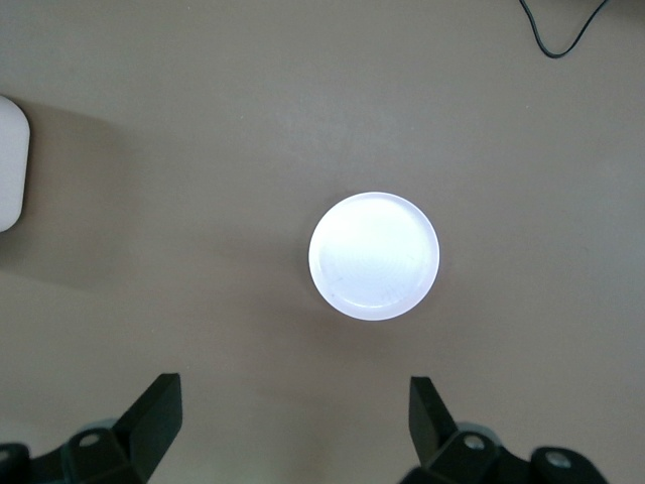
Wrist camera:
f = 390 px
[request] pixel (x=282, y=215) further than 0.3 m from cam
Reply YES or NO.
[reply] YES
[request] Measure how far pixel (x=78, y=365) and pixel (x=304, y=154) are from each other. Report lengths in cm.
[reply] About 48.6 cm, straight-line.
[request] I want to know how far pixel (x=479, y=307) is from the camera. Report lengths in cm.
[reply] Estimated at 57.5 cm.
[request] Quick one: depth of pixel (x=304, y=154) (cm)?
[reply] About 55.3 cm from the camera.
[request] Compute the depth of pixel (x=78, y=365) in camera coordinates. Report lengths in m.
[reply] Estimated at 0.612 m.
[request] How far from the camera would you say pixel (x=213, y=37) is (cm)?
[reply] Estimated at 53.4 cm.
